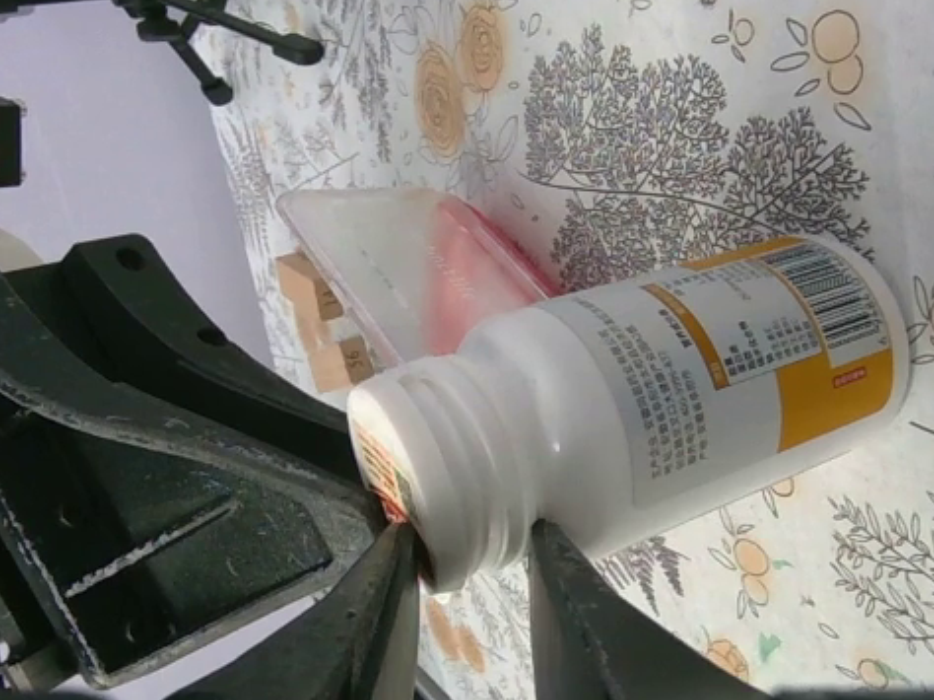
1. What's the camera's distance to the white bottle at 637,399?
~5.7 in
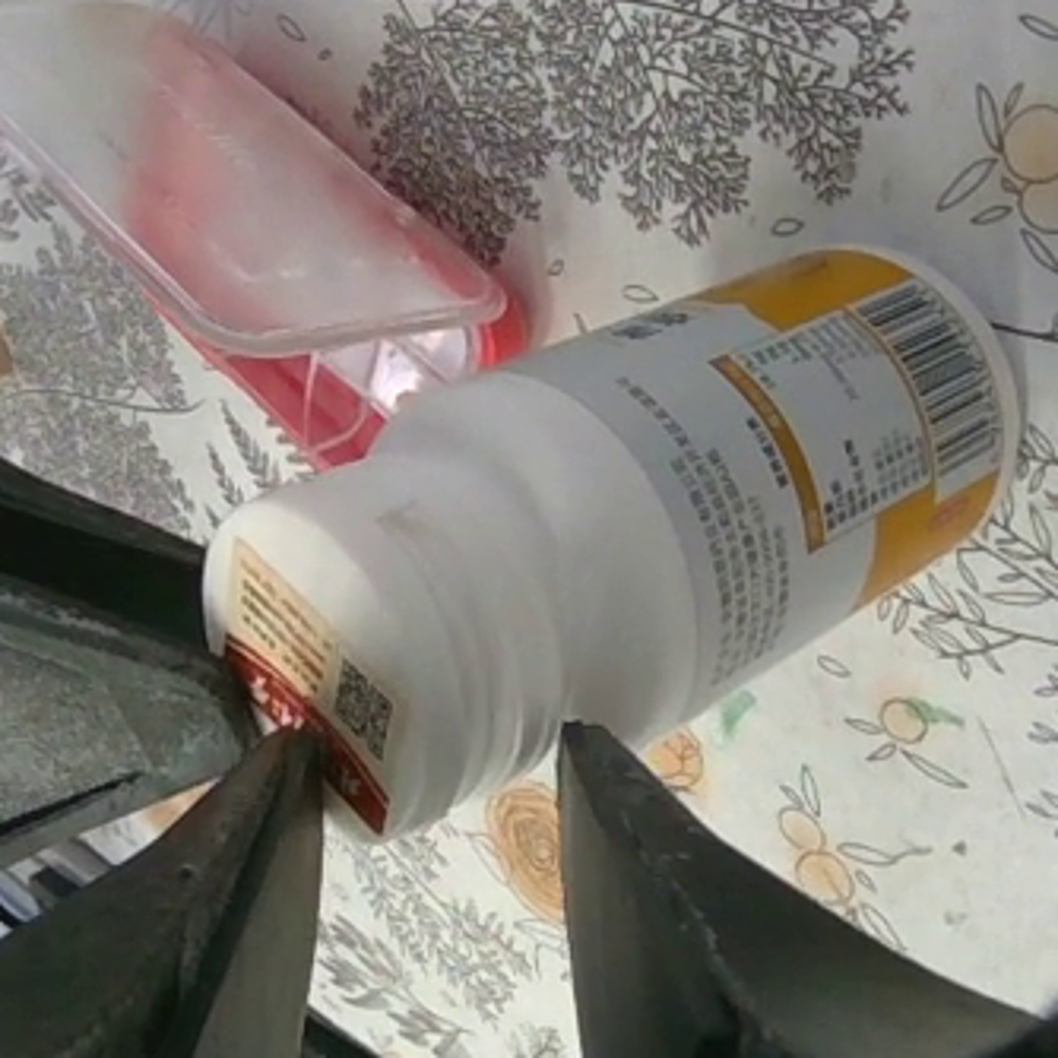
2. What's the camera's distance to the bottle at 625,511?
~5.9 in
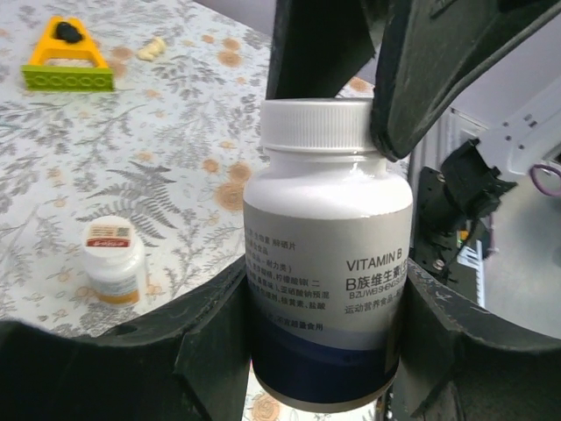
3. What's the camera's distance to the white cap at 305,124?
~3.5 in
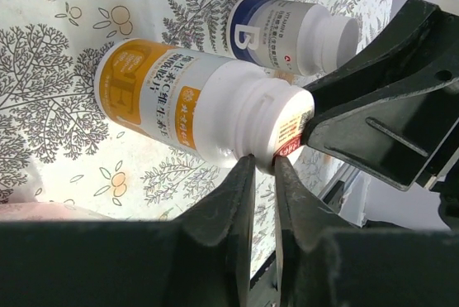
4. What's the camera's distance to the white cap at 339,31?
~8.9 in
